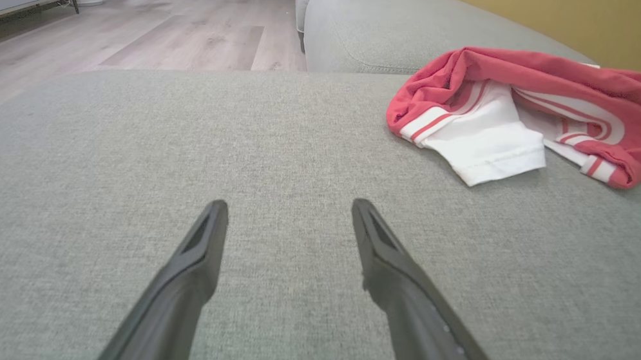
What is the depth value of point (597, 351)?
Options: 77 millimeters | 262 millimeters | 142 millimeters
142 millimeters

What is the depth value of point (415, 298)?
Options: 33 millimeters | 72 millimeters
72 millimeters

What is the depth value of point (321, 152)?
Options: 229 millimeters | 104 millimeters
229 millimeters

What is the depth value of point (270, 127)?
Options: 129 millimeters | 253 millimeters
253 millimeters

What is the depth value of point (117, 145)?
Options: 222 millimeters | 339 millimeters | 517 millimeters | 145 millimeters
222 millimeters

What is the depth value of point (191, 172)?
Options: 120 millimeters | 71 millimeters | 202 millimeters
202 millimeters

